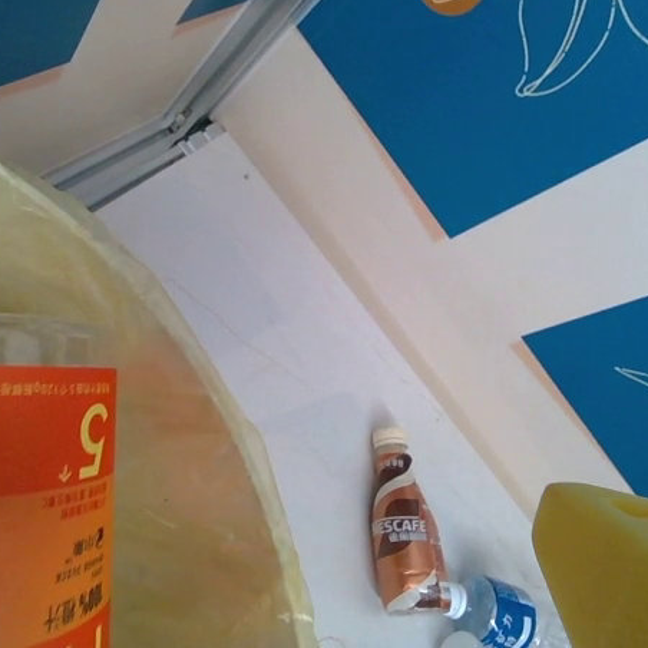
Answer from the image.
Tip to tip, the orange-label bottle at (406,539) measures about 16.4 centimetres.
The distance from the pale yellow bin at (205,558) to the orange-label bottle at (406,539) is 40.0 centimetres.
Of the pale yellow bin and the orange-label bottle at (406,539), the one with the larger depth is the orange-label bottle.
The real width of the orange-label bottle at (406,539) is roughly 5.4 centimetres.
